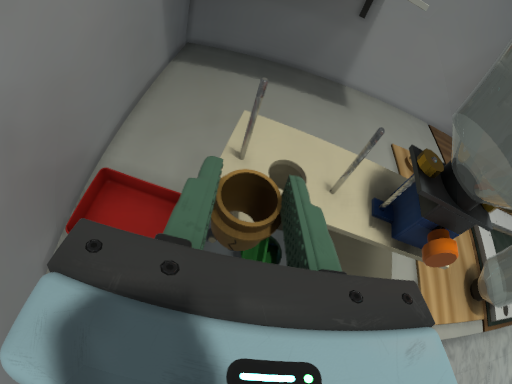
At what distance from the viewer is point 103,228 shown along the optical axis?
6.0 cm

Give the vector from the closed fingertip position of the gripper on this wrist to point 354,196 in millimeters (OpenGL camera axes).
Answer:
(109, -12, -110)

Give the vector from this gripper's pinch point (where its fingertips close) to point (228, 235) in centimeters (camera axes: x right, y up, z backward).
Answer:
(-1.4, -3.1, 1.0)

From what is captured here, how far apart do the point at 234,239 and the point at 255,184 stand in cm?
4.1

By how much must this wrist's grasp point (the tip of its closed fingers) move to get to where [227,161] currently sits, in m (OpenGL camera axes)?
(-0.026, 0.023, -0.095)

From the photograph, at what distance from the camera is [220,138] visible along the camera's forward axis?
440 mm

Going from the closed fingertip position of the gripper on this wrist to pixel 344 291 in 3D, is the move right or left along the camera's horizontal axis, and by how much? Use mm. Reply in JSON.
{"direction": "right", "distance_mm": 27}

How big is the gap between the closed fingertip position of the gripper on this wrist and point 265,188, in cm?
1.4

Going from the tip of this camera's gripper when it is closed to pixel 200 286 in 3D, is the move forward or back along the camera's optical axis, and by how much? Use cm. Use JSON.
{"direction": "back", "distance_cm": 9.7}

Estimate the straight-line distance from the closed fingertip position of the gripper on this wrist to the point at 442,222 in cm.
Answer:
19.3

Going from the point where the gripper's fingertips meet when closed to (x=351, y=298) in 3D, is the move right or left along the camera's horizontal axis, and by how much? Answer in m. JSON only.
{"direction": "right", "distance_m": 0.028}

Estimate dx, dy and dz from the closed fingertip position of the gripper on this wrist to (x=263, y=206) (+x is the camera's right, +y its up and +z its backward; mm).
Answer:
(7, -17, -23)

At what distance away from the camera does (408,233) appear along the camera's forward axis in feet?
0.754

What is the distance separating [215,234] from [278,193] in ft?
0.167

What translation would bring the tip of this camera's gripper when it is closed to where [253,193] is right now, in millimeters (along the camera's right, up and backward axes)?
(0, -8, -22)

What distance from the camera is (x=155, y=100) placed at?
0.459 m

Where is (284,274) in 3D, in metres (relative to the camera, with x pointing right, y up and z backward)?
(0.008, -0.022, -0.065)

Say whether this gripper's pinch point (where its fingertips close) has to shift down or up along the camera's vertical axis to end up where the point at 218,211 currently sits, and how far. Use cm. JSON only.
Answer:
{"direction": "down", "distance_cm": 1.8}

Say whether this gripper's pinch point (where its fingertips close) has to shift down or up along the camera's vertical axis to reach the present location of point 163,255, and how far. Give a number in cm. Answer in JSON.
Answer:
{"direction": "down", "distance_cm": 2.3}

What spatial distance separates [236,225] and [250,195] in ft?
0.139
